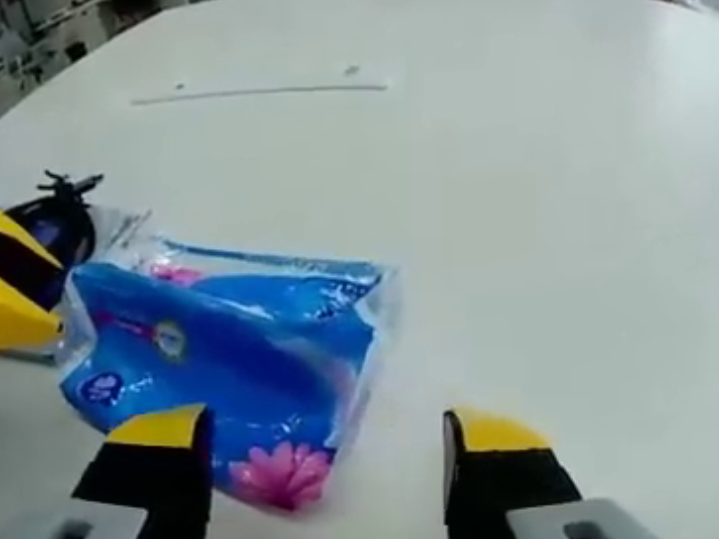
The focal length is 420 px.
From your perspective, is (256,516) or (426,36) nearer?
(256,516)

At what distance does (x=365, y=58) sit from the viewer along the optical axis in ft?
1.262

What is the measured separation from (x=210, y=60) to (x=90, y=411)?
458mm

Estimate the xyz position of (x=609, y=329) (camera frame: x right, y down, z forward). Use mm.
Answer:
(110, 29, 159)

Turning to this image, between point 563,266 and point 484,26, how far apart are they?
38.4cm

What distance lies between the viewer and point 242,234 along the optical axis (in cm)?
22.5

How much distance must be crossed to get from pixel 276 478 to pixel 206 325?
0.208ft

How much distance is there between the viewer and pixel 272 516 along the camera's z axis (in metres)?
0.127

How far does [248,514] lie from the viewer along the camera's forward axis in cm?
12.7

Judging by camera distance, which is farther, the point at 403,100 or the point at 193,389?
the point at 403,100

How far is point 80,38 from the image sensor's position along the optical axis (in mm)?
3068

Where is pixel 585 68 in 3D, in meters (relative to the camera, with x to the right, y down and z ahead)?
(0.228, -0.189, 0.333)

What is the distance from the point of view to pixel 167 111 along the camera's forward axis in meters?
0.365

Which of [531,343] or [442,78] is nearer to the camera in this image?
[531,343]

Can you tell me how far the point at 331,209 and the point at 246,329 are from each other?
105 mm

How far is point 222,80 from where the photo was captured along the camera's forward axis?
39.8cm

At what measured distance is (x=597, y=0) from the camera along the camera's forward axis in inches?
20.89

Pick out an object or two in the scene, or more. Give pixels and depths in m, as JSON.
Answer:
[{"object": "white table", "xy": [622, 205], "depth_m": 0.206}]
